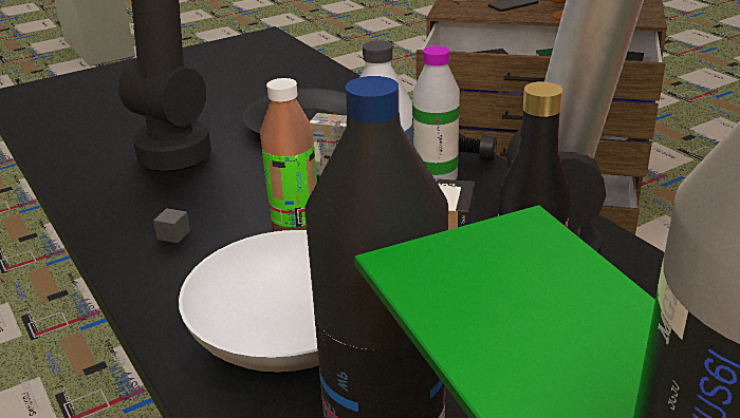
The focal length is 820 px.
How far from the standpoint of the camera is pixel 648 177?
267.2cm

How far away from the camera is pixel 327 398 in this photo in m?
0.554

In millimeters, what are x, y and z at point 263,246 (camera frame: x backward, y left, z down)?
(-814, 106, 37)

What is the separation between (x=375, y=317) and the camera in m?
0.489

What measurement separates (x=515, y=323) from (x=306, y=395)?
0.339 metres

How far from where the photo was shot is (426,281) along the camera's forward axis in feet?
1.389

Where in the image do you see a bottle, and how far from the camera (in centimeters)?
(288, 156), 84.7 centimeters

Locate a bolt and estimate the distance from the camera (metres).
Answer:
[480,146], 1.023 metres

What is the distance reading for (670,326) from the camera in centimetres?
21.5

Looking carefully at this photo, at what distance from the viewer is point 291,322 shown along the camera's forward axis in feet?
2.518

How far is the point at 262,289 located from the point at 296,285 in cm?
3.3

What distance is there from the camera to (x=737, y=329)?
0.193 metres

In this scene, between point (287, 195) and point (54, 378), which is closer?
point (287, 195)

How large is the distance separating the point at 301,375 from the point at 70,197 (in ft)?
1.463

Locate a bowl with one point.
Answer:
(255,303)

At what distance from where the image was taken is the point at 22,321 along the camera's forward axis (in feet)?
7.034

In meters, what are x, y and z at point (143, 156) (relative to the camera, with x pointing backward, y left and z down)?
(-1.040, 0.287, -0.066)

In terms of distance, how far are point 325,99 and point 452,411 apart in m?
0.634

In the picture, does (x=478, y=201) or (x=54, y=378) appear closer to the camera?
(x=478, y=201)

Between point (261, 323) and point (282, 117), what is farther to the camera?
point (282, 117)
